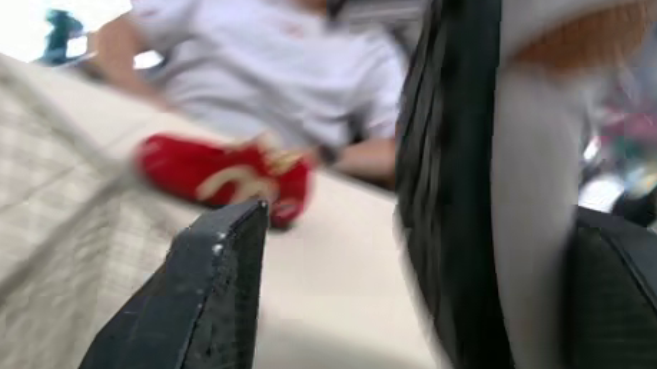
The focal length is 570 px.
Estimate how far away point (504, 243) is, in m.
0.080
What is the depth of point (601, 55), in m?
0.078
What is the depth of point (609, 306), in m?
0.074
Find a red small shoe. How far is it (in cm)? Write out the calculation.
Position in the image: (213, 175)
Opposite edges: (141, 143), (308, 195)
Apparent span = sqrt((308 - 141)^2 + (195 - 143)^2) = 175 px
Actual span ≈ 16.6 cm
Depth = focal length * actual span / apparent span = 570 * 16.6 / 175 = 54.1 cm
